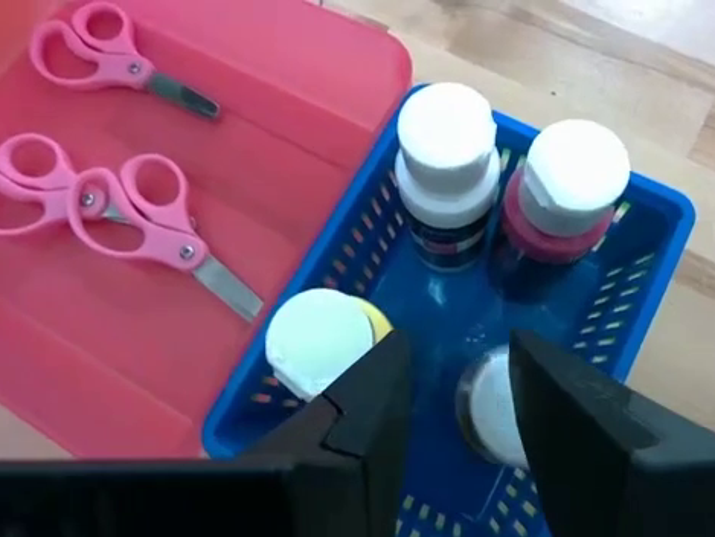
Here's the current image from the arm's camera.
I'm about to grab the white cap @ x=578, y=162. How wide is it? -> Close to 0.031 m.
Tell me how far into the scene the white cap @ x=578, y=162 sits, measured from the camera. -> The depth is 0.128 m.
